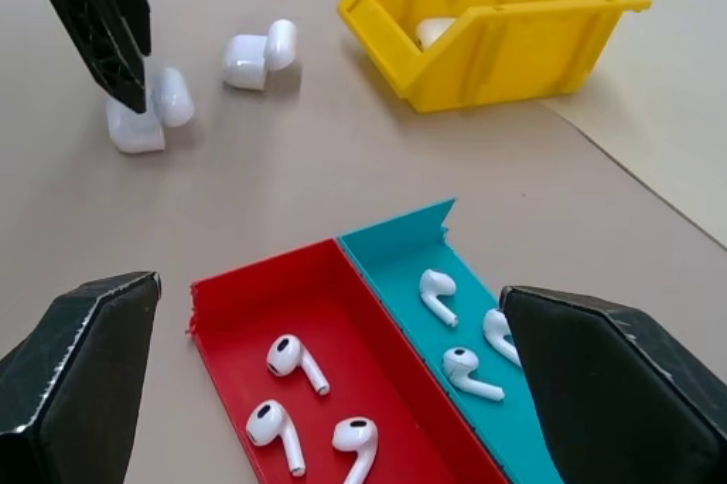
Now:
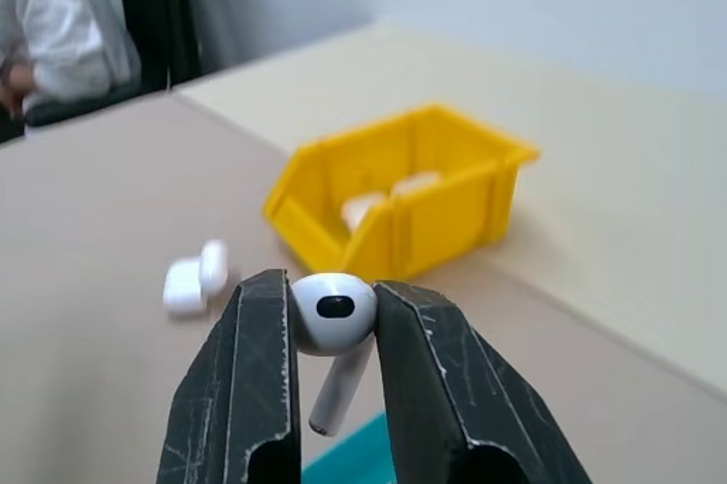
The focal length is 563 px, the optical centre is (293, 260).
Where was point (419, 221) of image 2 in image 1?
[509, 41]
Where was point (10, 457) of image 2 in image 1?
[51, 173]
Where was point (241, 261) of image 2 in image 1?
[307, 51]
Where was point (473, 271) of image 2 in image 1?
[538, 114]
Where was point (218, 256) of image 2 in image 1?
[287, 37]
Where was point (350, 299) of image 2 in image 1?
moved
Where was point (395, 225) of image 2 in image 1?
[485, 36]
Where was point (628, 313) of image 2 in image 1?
[682, 186]
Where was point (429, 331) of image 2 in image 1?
on the gripper
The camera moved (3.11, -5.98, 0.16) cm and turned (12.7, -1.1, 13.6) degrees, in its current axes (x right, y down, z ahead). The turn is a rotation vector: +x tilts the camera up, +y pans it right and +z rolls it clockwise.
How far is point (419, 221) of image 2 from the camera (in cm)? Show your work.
Same point in image 1: (509, 41)
Lens distortion: small
Without the rotation = (509, 41) rotated by (-12.7, 1.1, -13.6) degrees = (467, 131)
Disparity in y = 131 - 221 = -90 px
Pixels from centre = 131 - 260 = -129 px
Depth = (focal length × move down - pixels from centre × move ahead) / disparity = (563 × (-5.98) - (-129) × 0.16) / (-90) = (-3366.74 - (-20.64)) / (-90) = -3346.1 / (-90) = 37.2 cm
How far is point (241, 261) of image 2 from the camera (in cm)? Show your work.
Same point in image 1: (307, 51)
Lens distortion: small
Without the rotation = (307, 51) rotated by (-12.7, 1.1, -13.6) degrees = (284, 184)
Disparity in y = 184 - 261 = -77 px
Pixels from centre = 184 - 260 = -76 px
Depth = (focal length × move down - pixels from centre × move ahead) / disparity = (563 × (-5.98) - (-76) × 0.16) / (-77) = (-3366.74 - (-12.16)) / (-77) = -3354.58 / (-77) = 43.6 cm
